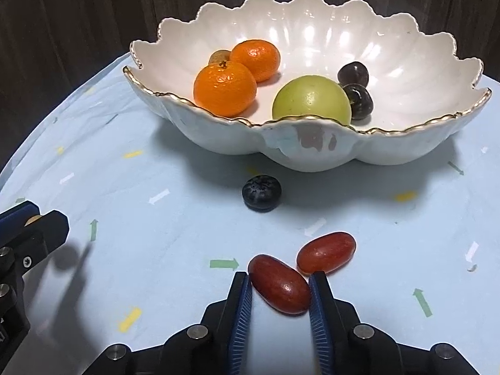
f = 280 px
Looking at this image, is the light blue cloth at (159, 205) placed to the right or the left of the green fruit at (310, 93)?
Answer: left
Assuming the scalloped bowl at (424, 93) stays put, should the reddish-brown oval fruit at (283, 288) be carried down or up in the picture to reach it?
Answer: up
Along the horizontal axis of the image, is the scalloped bowl at (424, 93) left or right of the light blue cloth at (159, 205)?
Answer: right
Which horizontal direction does the scalloped bowl at (424, 93) take toward the reddish-brown oval fruit at (283, 288) in this image, right or left?
Answer: left
